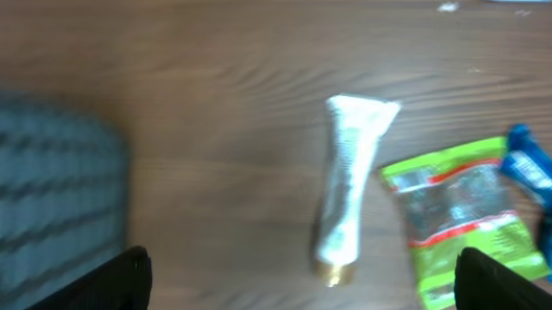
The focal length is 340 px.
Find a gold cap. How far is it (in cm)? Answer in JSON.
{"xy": [335, 275], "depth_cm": 38.7}
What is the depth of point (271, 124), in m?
0.429
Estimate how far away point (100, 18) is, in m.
0.445
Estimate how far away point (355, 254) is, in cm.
38.0
